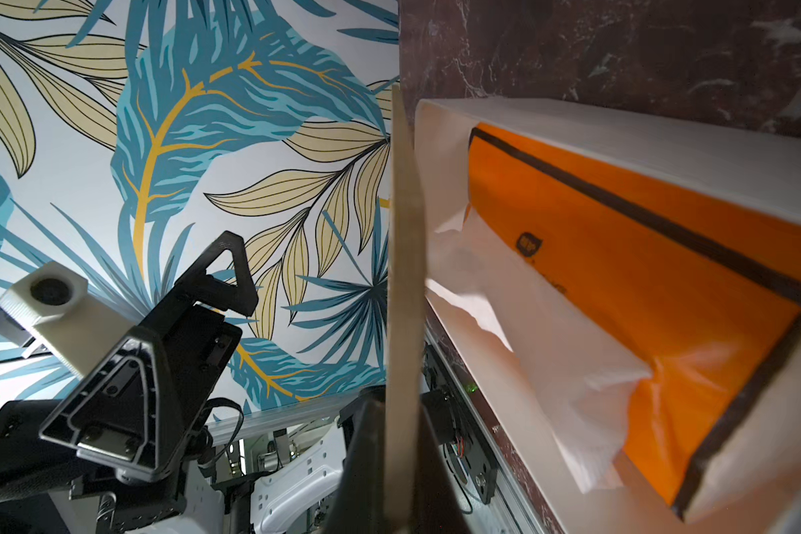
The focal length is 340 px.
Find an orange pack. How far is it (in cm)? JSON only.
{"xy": [709, 282], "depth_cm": 8.4}
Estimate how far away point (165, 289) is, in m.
0.608
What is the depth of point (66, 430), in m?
0.184
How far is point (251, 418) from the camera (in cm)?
75.2
